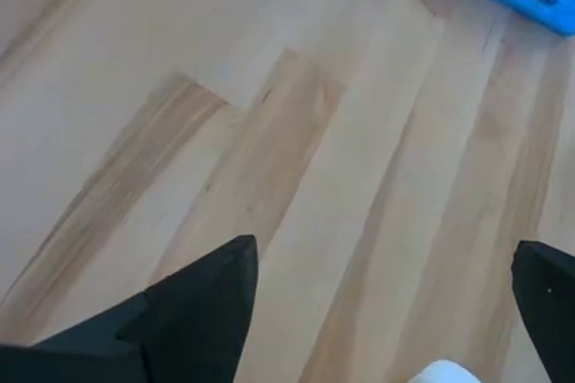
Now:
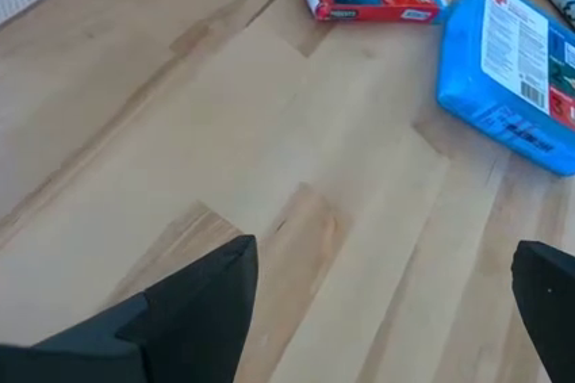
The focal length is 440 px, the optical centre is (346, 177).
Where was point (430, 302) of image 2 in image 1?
[428, 167]
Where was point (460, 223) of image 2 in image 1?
[458, 88]
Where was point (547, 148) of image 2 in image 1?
[550, 2]
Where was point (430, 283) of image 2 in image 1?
[428, 149]
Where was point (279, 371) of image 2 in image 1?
[279, 238]
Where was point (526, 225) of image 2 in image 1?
[527, 90]
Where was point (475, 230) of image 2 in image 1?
[473, 94]
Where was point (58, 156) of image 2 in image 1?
[12, 28]
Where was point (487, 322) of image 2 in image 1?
[486, 185]
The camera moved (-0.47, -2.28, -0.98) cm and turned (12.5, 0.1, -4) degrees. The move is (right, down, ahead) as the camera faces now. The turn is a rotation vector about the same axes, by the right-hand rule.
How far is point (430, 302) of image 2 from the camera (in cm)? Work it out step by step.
Match in image 1: (428, 167)
Lens distortion: small
Corrected for the turn = (428, 167) rotated by (-12.5, -0.1, 4) degrees = (426, 270)
Parallax in y = 270 - 302 = -32 px
Pixels from centre = 270 - 177 = 93 px
Depth = (focal length · move down - pixels from centre · move ahead) / parallax = (440 · (-2.28) - 93 · (-0.98)) / (-32) = (-1003.2 - (-91.14)) / (-32) = -912.06 / (-32) = 28.5 cm
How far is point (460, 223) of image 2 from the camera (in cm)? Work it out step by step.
Match in image 1: (458, 88)
Lens distortion: small
Corrected for the turn = (458, 88) rotated by (-12.5, -0.1, 4) degrees = (458, 193)
Parallax in y = 193 - 223 = -30 px
Pixels from centre = 193 - 177 = 16 px
Depth = (focal length · move down - pixels from centre · move ahead) / parallax = (440 · (-2.28) - 16 · (-0.98)) / (-30) = (-1003.2 - (-15.68)) / (-30) = -987.52 / (-30) = 32.9 cm
